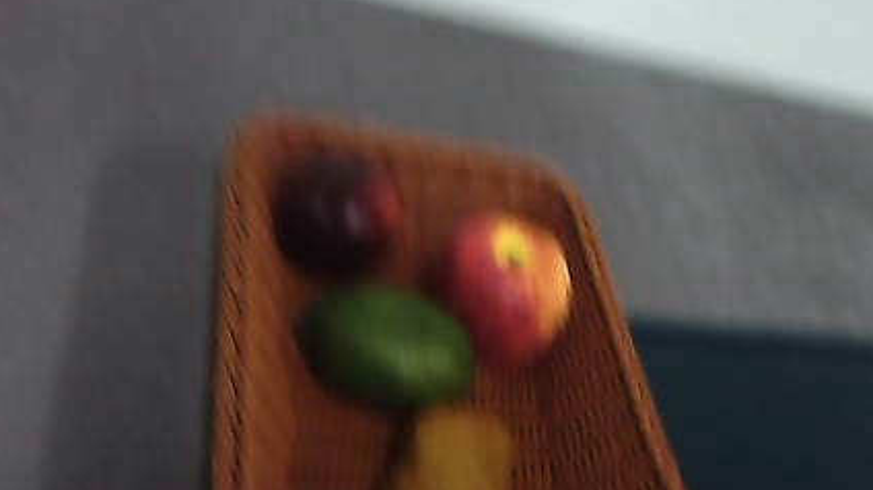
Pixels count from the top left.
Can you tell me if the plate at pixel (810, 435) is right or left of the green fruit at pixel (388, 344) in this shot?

Right

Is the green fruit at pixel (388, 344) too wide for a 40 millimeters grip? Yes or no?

Yes

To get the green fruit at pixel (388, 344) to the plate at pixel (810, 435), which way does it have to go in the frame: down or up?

Down

